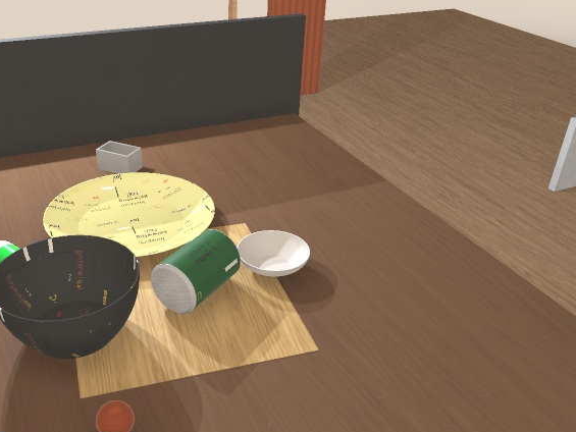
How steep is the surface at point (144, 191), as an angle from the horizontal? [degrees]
22 deg.
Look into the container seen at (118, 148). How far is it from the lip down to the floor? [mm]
37 millimetres.
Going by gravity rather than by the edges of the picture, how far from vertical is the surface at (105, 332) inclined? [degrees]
21 deg.
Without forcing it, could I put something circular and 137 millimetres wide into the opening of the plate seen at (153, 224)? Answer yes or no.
Yes.
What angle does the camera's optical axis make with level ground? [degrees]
30 deg.
